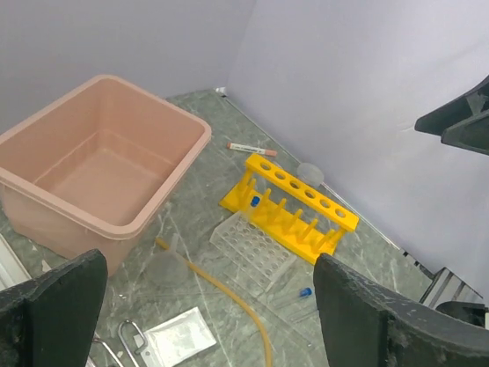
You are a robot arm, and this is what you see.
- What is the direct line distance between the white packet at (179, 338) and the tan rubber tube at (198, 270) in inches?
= 4.8
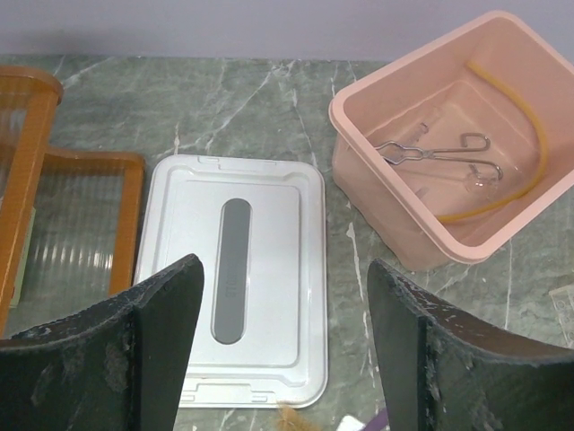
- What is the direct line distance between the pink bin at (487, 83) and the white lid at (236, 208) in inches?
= 15.1
